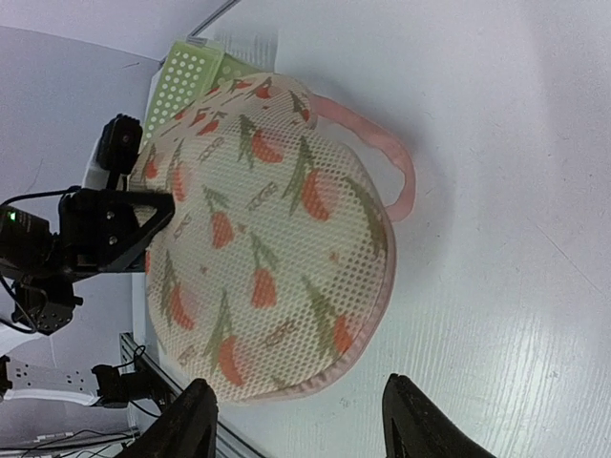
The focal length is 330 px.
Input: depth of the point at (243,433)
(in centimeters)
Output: 40.3
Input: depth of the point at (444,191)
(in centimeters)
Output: 23.3
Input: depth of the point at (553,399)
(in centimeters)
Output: 15.9
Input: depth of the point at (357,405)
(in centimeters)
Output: 27.8
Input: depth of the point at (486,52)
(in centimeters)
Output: 20.2
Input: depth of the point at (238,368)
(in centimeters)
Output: 16.6
